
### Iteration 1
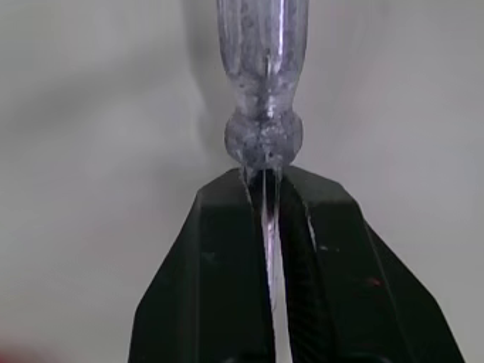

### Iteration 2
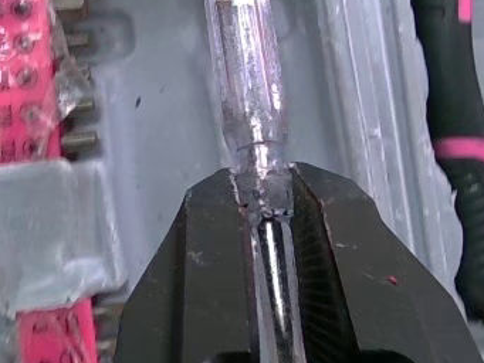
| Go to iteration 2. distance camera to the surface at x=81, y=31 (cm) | 13 |
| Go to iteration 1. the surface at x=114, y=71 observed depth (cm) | 9 |
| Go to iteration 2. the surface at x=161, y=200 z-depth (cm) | 13 |
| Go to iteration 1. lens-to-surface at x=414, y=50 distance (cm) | 9 |
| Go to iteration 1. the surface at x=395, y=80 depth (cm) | 9 |
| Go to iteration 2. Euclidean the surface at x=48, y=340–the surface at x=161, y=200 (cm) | 4 |
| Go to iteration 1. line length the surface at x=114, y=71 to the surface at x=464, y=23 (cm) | 6 |
